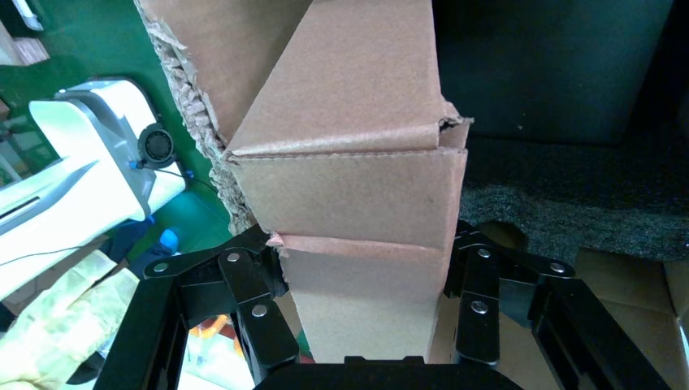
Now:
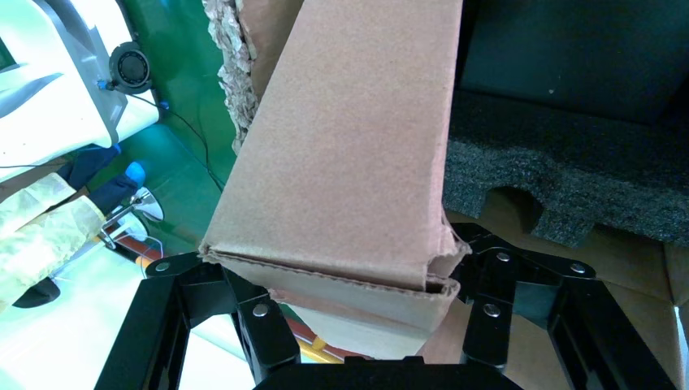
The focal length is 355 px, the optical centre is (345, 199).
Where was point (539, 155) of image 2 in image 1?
[514, 190]
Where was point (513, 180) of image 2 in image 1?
[497, 215]
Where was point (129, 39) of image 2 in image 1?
[154, 121]
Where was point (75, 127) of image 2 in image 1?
[112, 205]
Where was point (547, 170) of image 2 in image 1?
[523, 203]
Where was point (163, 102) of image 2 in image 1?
[188, 171]
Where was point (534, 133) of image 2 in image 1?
[507, 170]
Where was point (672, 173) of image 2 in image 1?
[637, 192]
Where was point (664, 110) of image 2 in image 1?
[626, 131]
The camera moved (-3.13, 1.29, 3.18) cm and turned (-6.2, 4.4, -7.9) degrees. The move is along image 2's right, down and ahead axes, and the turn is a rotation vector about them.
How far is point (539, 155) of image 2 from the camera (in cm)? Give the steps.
Same point in image 1: (514, 190)
Lens distortion: small
With the camera's turn undone = (514, 190) rotated by (6.2, -4.4, 7.9) degrees = (485, 173)
Shift in x = 485 - 539 = -54 px
Pixels from centre = 485 - 345 = 140 px
Depth = (focal length × move right - pixels from centre × move ahead) / shift = (355 × (-3.13) - 140 × 3.18) / (-54) = (-1111.15 - 445.2) / (-54) = -1556.35 / (-54) = 28.8 cm
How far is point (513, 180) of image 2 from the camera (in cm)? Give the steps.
Same point in image 1: (497, 215)
Lens distortion: small
With the camera's turn undone = (497, 215) rotated by (6.2, -4.4, 7.9) degrees = (465, 195)
Shift in x = 465 - 513 = -48 px
Pixels from centre = 465 - 345 = 120 px
Depth = (focal length × move right - pixels from centre × move ahead) / shift = (355 × (-3.13) - 120 × 3.18) / (-48) = (-1111.15 - 381.6) / (-48) = -1492.75 / (-48) = 31.1 cm
